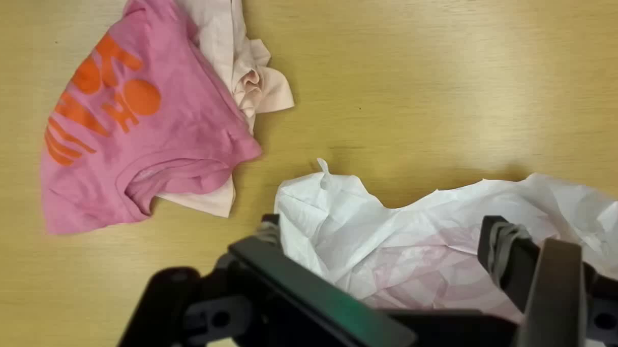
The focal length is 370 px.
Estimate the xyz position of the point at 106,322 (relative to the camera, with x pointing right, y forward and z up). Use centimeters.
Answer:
(-27.4, 50.7, -20.3)

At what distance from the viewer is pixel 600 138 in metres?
0.417

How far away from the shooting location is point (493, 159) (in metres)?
0.430

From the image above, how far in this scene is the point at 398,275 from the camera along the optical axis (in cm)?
45.0

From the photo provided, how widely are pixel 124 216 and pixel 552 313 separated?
434mm

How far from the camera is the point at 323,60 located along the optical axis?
1.372 ft

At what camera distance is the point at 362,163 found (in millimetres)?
441

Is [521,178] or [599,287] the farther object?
[521,178]

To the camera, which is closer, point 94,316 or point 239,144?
point 239,144

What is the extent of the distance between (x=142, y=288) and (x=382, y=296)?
0.313 meters

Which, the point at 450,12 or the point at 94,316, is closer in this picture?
the point at 450,12

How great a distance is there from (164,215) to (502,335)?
1.452 feet

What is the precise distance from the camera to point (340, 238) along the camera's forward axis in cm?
43.8

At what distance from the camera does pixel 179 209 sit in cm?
46.4

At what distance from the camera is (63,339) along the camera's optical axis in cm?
51.6

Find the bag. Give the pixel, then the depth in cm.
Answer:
(334,220), 44.0 cm

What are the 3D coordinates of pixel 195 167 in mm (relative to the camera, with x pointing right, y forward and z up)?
(-123, 405, 7)

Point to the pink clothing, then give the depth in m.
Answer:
(187,107), 0.365 m

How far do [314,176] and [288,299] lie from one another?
339mm
